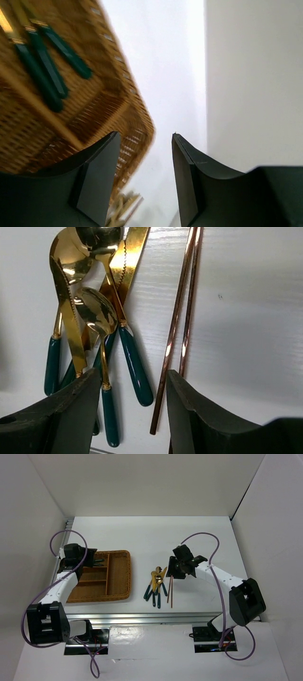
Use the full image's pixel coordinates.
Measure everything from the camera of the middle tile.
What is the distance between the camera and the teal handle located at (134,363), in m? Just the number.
0.227
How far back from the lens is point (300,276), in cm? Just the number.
16.9
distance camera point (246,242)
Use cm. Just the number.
17.1
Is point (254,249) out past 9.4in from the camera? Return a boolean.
False
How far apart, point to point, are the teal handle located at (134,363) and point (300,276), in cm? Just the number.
14.1
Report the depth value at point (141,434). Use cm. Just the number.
27.3
